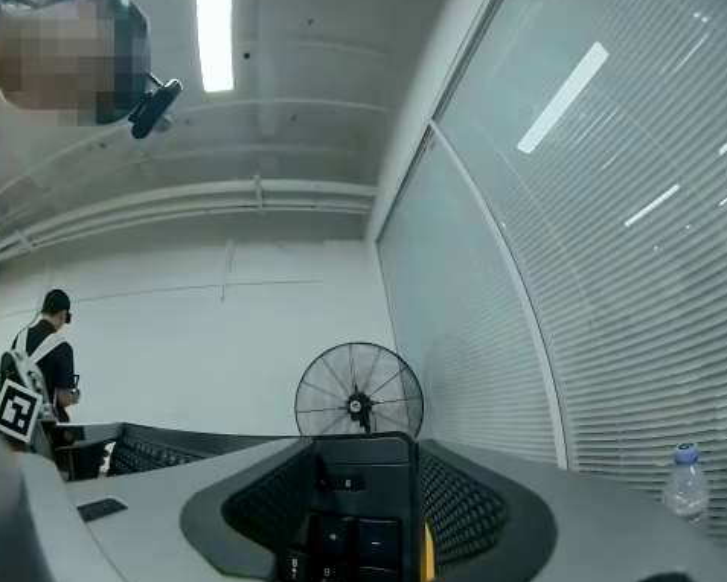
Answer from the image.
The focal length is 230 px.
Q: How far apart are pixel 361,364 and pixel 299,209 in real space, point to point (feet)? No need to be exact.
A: 5 ft
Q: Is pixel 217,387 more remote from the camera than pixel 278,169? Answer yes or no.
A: no
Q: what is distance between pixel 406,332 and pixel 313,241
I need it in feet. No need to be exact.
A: 4 ft
